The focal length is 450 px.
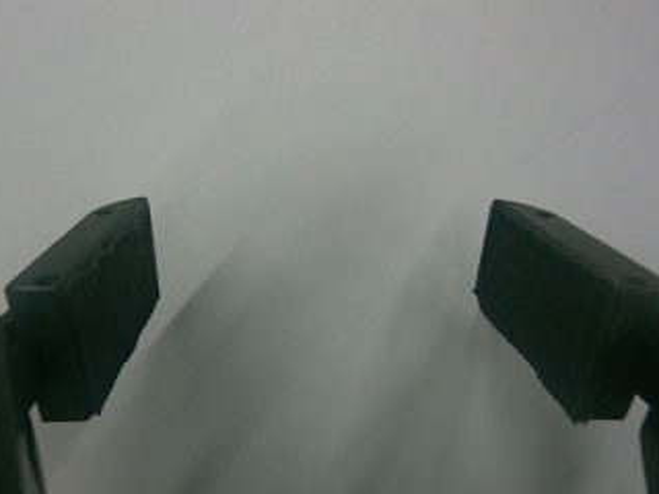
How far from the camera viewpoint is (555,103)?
14.5 cm

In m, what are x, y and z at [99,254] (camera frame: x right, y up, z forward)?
(-0.037, -0.001, 0.069)

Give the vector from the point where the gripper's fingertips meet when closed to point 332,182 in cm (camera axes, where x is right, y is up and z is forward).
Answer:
(0.5, 1.4, 1.9)

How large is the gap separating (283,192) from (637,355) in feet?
0.281

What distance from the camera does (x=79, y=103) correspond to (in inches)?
5.27

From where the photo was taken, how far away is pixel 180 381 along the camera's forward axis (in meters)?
0.099

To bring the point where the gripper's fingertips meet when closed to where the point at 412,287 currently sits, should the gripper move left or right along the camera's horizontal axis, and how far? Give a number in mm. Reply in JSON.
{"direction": "right", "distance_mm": 25}

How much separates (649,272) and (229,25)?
0.465 ft

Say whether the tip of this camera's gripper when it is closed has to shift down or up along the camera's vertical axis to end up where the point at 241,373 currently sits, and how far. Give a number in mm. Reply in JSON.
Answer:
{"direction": "down", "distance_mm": 34}

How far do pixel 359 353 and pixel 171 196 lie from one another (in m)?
0.066

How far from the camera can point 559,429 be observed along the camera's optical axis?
0.101m

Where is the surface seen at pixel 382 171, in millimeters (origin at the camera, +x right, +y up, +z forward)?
(15, 21, 130)

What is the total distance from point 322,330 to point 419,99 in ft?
0.264

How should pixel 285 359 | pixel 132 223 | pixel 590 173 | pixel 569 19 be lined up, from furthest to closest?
1. pixel 569 19
2. pixel 590 173
3. pixel 285 359
4. pixel 132 223

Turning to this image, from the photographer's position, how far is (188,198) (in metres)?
0.121

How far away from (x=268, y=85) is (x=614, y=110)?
10.7cm

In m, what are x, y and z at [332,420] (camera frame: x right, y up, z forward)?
(0.000, -0.038, 0.099)

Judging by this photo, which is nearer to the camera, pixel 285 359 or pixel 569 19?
pixel 285 359

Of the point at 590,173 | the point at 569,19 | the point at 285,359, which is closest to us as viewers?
the point at 285,359

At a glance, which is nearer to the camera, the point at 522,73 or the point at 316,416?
the point at 316,416

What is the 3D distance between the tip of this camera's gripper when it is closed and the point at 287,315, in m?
0.022

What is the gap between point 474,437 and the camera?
0.326ft

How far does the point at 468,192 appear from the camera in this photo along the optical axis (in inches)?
5.04

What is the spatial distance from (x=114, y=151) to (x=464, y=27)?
0.124m

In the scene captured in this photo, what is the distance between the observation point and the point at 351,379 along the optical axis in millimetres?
103

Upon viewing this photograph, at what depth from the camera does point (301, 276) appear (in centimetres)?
11.3

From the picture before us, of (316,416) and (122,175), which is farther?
(122,175)
